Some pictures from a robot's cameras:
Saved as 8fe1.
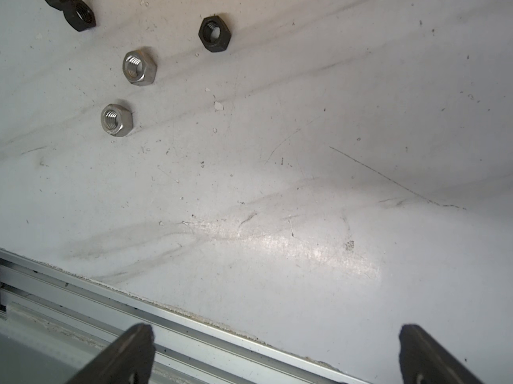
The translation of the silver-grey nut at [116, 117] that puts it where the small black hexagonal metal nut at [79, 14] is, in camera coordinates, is 2.4 cm to the left, 8.0 cm up and 1.3 cm back.
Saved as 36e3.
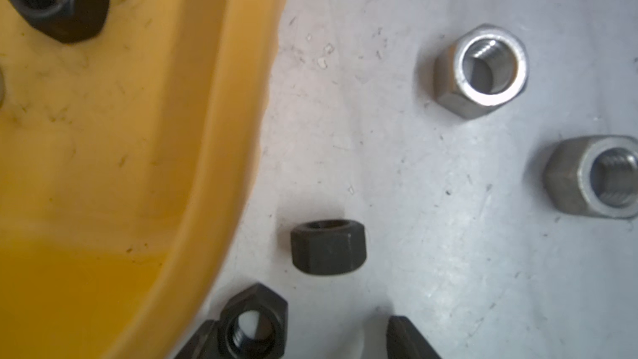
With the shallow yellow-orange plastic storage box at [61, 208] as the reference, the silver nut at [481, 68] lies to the right in the picture.
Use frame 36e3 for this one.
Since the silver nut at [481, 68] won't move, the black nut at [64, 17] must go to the right in the image to meet it.
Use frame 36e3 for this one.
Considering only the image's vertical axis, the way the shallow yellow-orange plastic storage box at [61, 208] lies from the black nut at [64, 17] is down.
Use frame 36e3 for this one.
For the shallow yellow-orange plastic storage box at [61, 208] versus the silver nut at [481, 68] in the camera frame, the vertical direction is down.
